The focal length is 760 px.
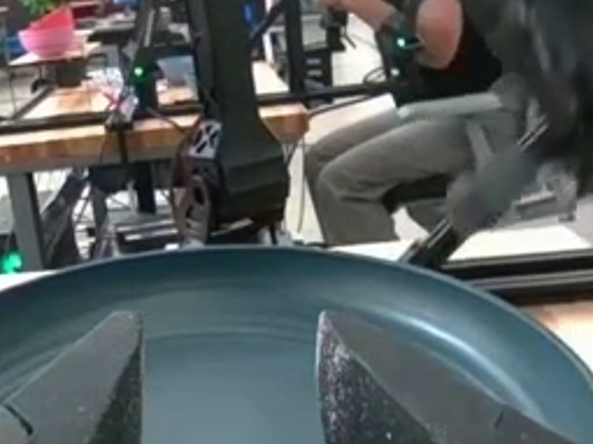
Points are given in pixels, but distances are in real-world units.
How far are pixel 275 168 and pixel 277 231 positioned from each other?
7.4 centimetres

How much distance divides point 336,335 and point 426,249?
608mm

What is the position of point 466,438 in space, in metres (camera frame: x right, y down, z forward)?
(0.015, 0.020, 0.072)

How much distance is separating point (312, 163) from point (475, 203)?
1.743 meters

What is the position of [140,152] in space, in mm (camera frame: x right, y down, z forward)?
(-366, -162, 1723)

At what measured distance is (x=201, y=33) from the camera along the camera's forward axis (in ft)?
1.985

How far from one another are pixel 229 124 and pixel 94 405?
0.560m

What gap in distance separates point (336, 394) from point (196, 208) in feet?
1.841

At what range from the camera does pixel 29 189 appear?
1710mm

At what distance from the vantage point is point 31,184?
5.701ft

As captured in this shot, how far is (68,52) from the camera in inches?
82.53

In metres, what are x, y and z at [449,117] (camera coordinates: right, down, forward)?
(0.379, -0.268, 2.009)

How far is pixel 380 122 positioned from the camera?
2.062 meters

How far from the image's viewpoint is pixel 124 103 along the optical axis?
189.4 cm

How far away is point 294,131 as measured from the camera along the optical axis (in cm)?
178.2

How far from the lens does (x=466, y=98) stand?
6.791 ft

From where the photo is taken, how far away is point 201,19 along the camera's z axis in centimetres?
60.0
